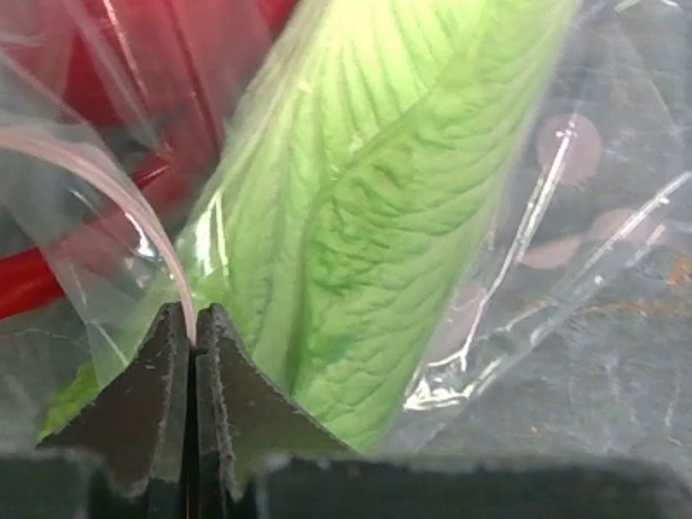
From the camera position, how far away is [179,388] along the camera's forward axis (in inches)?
3.87

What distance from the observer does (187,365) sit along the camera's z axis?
0.356 ft

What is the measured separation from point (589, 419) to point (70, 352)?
185 mm

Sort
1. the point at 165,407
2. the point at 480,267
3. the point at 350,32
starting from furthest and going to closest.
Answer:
the point at 480,267, the point at 350,32, the point at 165,407

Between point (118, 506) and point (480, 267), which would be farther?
point (480, 267)

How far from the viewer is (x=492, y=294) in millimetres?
283

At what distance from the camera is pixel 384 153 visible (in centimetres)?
17.5

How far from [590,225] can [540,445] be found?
0.083m

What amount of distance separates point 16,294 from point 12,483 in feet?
0.650

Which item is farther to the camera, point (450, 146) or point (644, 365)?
point (644, 365)

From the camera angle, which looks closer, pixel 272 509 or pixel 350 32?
pixel 272 509

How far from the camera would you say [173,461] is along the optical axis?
74 mm

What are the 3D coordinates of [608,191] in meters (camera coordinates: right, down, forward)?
(0.096, -0.026, 0.304)

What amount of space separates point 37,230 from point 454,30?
14.1cm

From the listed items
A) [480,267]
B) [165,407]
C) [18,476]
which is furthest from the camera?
[480,267]

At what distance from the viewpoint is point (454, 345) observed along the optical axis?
0.277m

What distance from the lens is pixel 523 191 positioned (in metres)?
0.292

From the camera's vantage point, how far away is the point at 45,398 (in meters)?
0.231

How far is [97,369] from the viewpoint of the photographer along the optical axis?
0.747ft

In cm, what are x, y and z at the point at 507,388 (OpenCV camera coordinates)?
(5.5, 4.5, 28.1)

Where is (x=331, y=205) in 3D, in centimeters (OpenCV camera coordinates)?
(-0.4, -1.3, 17.5)

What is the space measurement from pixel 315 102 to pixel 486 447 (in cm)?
15.4

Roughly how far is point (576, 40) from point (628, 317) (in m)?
0.107
